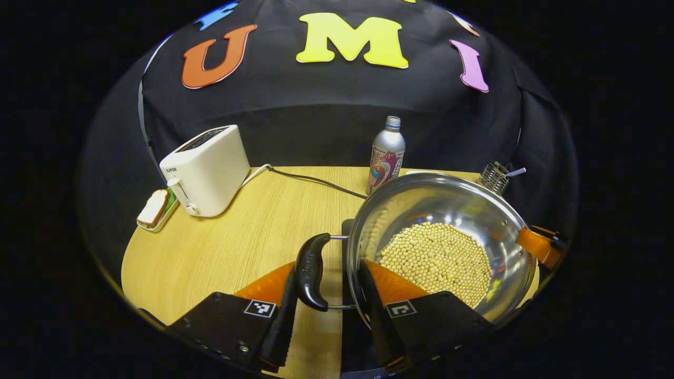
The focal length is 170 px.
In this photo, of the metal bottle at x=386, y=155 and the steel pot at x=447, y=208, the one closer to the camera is the steel pot.
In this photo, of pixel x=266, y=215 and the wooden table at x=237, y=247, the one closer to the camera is the wooden table at x=237, y=247.
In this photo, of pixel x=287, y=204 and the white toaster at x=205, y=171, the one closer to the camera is the white toaster at x=205, y=171.
